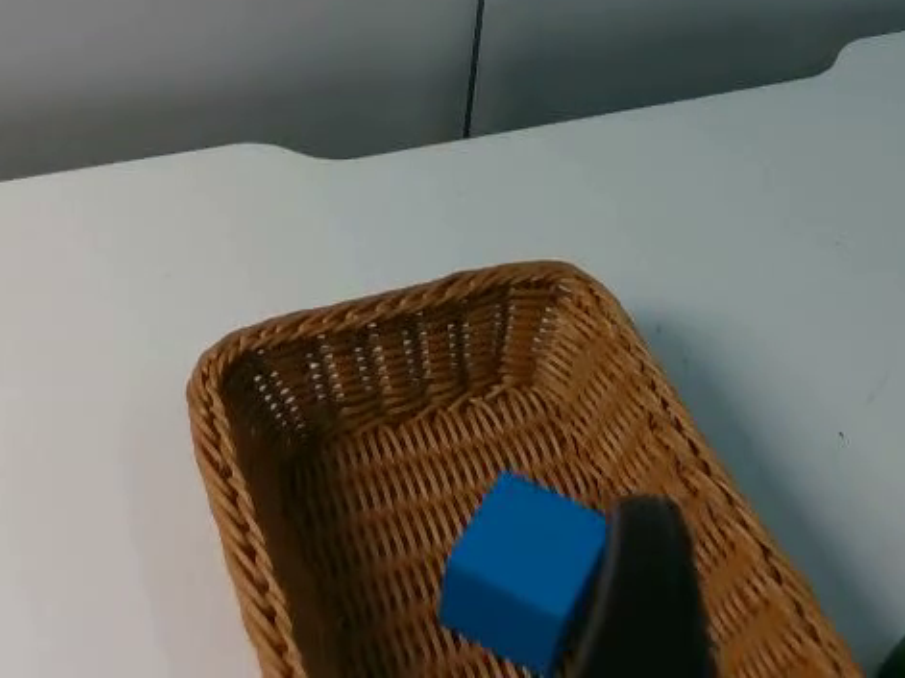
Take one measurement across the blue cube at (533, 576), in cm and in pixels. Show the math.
Actual span: about 5.2 cm
Edges: (455, 541), (578, 597)
Apparent span = sqrt((578 - 455)^2 + (597 - 541)^2) = 135 px
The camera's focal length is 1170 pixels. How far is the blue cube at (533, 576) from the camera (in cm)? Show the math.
Depth = focal length * actual span / apparent span = 1170 * 5.2 / 135 = 45.1 cm
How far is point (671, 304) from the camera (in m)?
0.651
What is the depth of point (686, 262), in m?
0.676
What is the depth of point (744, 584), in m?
0.473
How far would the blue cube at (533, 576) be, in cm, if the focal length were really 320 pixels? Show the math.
Depth = focal length * actual span / apparent span = 320 * 5.2 / 135 = 12.3 cm
